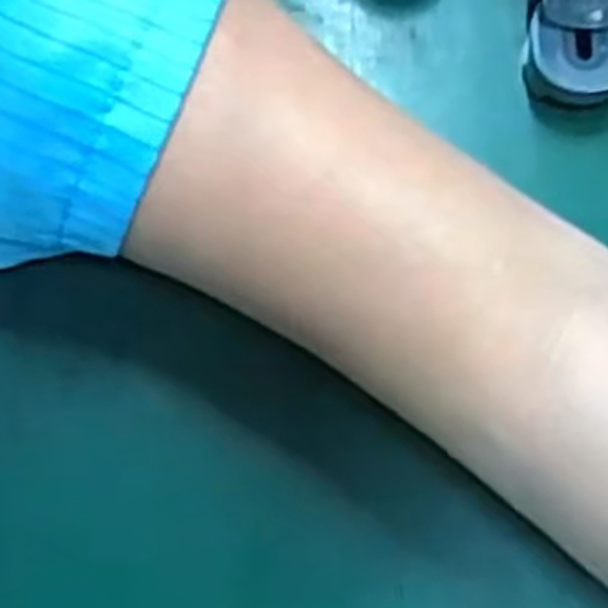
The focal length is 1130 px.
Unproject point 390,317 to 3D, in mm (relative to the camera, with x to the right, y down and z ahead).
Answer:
(15, 2, 199)

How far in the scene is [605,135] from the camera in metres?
0.274

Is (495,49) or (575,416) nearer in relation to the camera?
(575,416)

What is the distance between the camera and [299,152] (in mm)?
206

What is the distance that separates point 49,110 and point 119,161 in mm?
15

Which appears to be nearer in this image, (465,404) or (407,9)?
(465,404)

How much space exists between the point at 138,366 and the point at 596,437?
110mm

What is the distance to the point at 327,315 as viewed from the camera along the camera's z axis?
20.5cm

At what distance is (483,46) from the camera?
0.279 m

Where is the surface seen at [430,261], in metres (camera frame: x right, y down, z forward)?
(0.023, -0.008, 0.199)

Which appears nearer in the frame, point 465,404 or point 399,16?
point 465,404

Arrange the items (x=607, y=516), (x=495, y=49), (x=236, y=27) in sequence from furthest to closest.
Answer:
1. (x=495, y=49)
2. (x=236, y=27)
3. (x=607, y=516)

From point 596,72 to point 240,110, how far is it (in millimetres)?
95

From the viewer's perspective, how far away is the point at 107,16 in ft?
0.687

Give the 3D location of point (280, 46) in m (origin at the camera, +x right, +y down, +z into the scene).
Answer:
(-0.004, -0.050, 0.221)

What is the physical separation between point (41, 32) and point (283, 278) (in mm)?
61

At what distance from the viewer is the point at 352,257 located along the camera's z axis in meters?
0.199

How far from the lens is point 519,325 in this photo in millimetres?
196

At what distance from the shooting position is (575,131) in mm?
276

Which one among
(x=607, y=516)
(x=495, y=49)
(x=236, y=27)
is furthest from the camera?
(x=495, y=49)

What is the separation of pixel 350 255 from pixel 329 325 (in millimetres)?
15

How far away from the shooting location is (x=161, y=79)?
0.209 meters

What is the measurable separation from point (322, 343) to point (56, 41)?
72 millimetres
